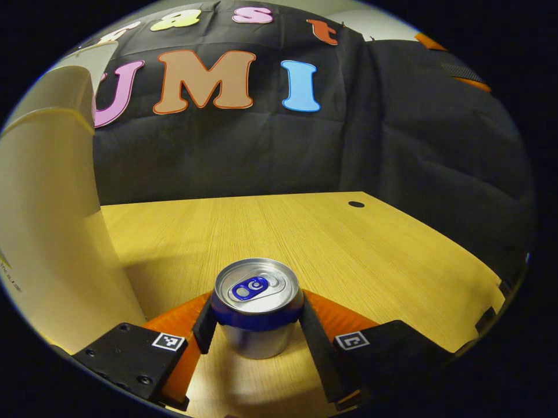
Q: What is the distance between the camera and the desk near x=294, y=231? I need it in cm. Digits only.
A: 40.6
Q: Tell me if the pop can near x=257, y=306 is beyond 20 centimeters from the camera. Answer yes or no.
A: No.
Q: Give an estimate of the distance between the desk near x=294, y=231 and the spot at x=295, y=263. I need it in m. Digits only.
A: 0.122
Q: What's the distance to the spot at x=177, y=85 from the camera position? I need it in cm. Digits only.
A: 39.6
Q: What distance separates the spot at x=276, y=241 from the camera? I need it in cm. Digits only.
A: 36.2
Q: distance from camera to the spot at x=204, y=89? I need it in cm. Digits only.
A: 44.5
